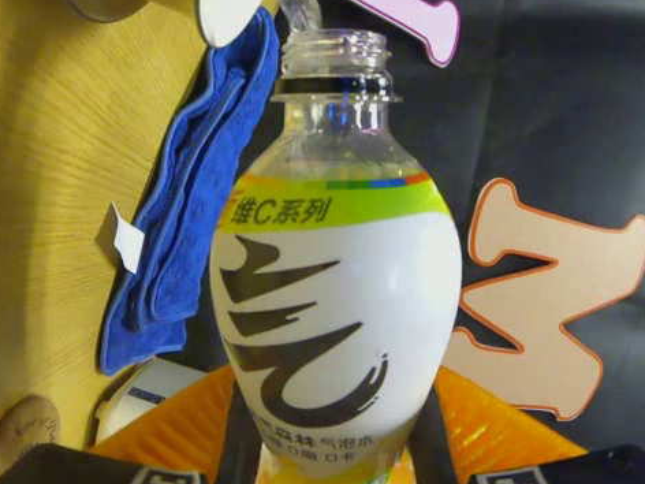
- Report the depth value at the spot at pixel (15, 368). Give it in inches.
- 6.9 inches
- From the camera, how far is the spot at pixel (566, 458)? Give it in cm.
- 7.5 centimeters
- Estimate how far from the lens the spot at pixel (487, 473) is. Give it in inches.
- 3.0 inches
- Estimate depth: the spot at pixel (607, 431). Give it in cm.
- 66.4 centimeters
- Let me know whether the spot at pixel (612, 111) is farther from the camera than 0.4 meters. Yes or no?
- yes
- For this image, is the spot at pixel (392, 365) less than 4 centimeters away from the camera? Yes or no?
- no
